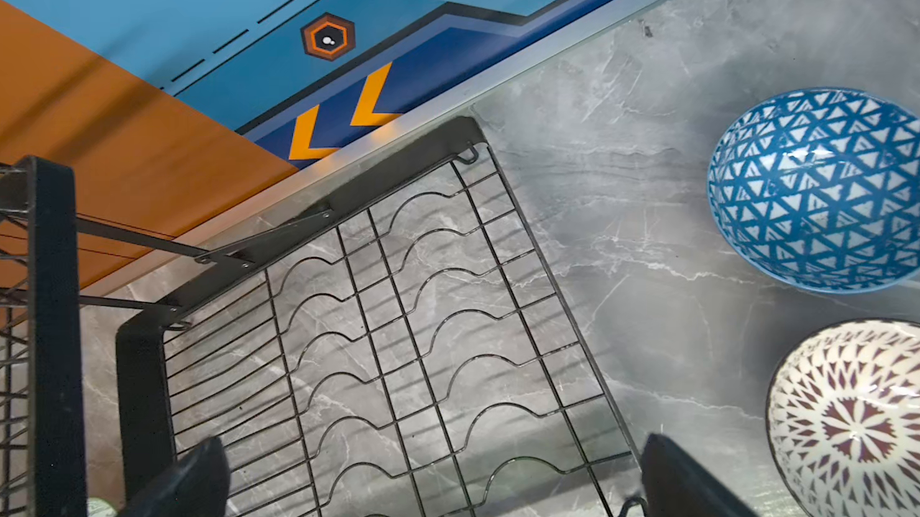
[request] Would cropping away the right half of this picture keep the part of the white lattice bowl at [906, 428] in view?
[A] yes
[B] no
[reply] B
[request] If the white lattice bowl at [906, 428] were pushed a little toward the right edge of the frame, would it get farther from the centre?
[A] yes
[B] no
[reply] A
